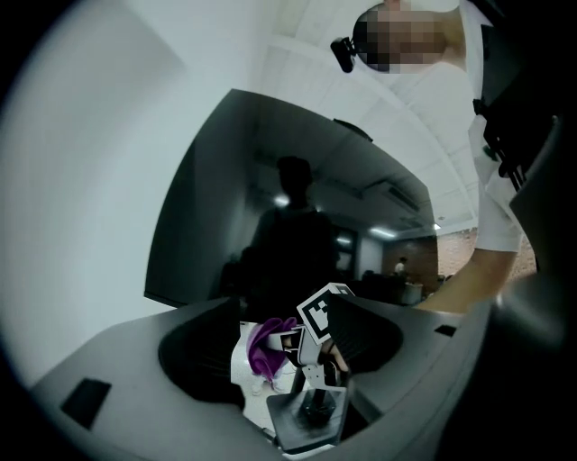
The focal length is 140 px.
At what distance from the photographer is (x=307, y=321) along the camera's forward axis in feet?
0.55

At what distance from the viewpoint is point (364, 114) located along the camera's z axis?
121.7cm

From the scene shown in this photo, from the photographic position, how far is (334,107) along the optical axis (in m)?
1.24
